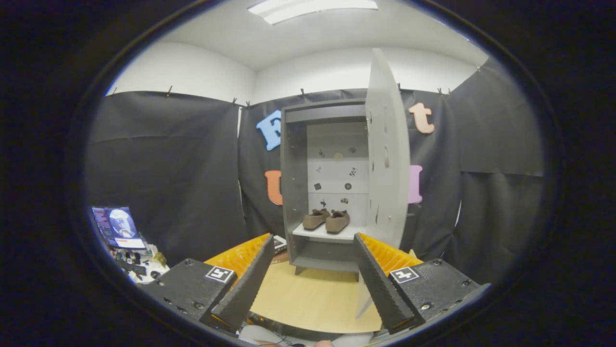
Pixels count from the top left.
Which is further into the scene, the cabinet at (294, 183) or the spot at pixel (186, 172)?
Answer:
spot at pixel (186, 172)
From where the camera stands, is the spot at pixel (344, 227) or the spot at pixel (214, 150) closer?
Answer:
spot at pixel (344, 227)
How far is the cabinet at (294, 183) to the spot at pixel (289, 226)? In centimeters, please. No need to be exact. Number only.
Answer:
23
